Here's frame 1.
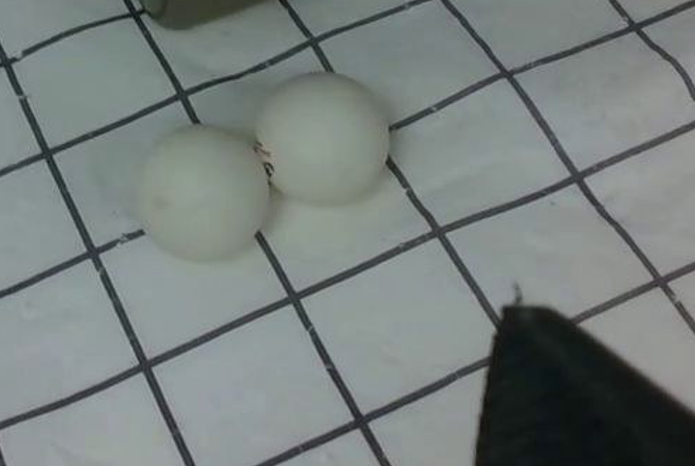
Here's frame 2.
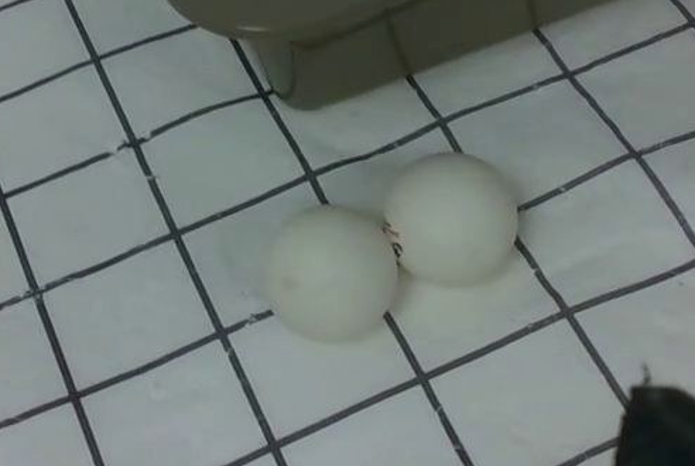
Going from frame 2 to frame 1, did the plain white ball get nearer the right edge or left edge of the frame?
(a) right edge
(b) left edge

b

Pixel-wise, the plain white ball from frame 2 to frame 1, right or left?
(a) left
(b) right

a

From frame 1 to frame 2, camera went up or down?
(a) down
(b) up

b

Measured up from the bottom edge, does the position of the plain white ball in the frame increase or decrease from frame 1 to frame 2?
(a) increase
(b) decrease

b

